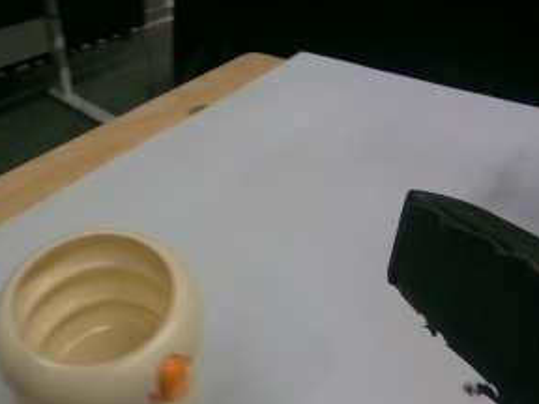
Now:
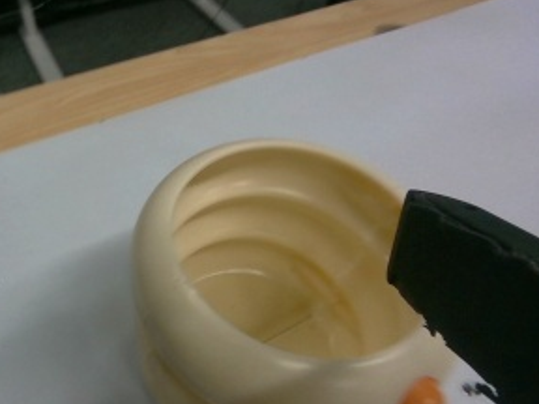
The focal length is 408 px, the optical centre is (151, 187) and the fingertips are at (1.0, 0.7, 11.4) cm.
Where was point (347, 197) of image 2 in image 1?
[142, 257]
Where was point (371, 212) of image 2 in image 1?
[154, 263]
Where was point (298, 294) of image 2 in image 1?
[145, 331]
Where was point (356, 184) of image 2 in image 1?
[142, 248]
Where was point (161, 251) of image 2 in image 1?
[10, 344]
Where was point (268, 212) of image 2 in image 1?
[100, 279]
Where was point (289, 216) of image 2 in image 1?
[114, 278]
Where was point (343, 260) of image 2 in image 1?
[160, 297]
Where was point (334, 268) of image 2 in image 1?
[155, 305]
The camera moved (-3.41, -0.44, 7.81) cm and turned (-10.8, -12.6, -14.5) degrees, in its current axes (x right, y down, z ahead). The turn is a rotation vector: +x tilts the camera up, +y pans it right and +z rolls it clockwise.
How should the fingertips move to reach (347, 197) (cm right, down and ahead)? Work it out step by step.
Same point in image 1: (142, 257)
Lens distortion: small
With the camera's turn undone = (142, 257) rotated by (10.8, 12.6, 14.5) degrees = (224, 187)
Disparity in x = 224 - 347 = -123 px
Pixels from centre = 224 - 151 = 73 px
Depth = (focal length * move right - pixels from centre * move ahead) / disparity = (408 * (-3.41) - 73 * 7.81) / (-123) = (-1391.28 - 570.13) / (-123) = -1961.41 / (-123) = 15.9 cm
Right of the camera = (x - centre x) * depth / focal length = (347 - 151) * 15.9 / 408 = 7.6 cm
Down from the camera = (y - centre y) * depth / focal length = (197 - 187) * 15.9 / 408 = 0.4 cm
Offset = (right, down, depth) - fingertips = (7.6, 0.4, 15.9) - (1.0, 0.7, 11.4) = (6.6, -0.3, 4.5) cm
Between the fingers? no
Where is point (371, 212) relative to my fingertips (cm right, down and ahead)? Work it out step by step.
Same point in image 1: (154, 263)
Lens distortion: small
With the camera's turn undone = (154, 263) rotated by (10.8, 12.6, 14.5) degrees = (234, 196)
Disparity in x = 234 - 371 = -137 px
Pixels from centre = 234 - 151 = 83 px
Depth = (focal length * move right - pixels from centre * move ahead) / disparity = (408 * (-3.41) - 83 * 7.81) / (-137) = (-1391.28 - 648.23) / (-137) = -2039.51 / (-137) = 14.9 cm
Right of the camera = (x - centre x) * depth / focal length = (371 - 151) * 14.9 / 408 = 8.0 cm
Down from the camera = (y - centre y) * depth / focal length = (212 - 187) * 14.9 / 408 = 0.9 cm
Offset = (right, down, depth) - fingertips = (8.0, 0.9, 14.9) - (1.0, 0.7, 11.4) = (7.0, 0.2, 3.5) cm
Between the fingers? no
